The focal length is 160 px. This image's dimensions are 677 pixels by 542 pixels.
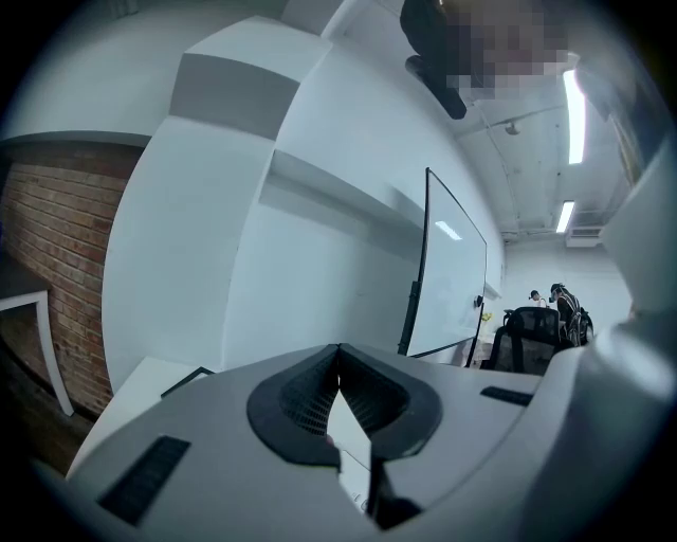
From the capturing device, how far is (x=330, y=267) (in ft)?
2.410

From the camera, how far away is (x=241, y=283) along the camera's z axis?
0.551 m

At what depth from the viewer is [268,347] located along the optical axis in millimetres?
599

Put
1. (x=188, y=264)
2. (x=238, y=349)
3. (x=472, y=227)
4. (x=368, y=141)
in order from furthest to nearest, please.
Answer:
1. (x=472, y=227)
2. (x=368, y=141)
3. (x=238, y=349)
4. (x=188, y=264)

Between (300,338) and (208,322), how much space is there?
1.332 ft

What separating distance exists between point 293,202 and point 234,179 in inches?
11.35

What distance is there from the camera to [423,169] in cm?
91.0

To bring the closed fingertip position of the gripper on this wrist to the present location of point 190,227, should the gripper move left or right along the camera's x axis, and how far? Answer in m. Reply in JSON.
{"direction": "left", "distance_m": 0.390}

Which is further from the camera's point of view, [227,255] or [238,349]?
[238,349]

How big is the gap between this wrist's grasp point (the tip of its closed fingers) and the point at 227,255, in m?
0.407

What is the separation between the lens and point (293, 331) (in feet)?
2.147

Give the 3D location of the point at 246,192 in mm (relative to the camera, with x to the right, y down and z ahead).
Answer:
(-255, -216, 390)

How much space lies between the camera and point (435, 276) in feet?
2.189

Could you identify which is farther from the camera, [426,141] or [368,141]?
[426,141]

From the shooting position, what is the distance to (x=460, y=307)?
86.6 cm

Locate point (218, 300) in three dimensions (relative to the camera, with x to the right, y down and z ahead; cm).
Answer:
(-31.5, 8.3, 36.1)

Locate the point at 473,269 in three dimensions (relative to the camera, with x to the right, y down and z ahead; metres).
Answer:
(1.014, 0.004, 0.987)

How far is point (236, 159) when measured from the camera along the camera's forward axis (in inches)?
14.39

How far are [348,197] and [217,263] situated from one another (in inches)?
23.25

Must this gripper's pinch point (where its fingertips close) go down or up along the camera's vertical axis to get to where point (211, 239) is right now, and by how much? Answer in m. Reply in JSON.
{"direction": "up", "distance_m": 0.129}

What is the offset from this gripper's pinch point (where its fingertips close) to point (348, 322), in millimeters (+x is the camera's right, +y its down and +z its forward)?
(47, 221, 684)

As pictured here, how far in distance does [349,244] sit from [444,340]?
765 mm

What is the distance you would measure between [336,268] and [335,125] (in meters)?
0.655

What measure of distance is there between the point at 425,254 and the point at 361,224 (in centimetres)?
35.8

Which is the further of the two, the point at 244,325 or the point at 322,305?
the point at 322,305

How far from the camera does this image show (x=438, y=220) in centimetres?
68.7

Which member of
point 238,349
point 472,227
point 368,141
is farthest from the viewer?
point 472,227
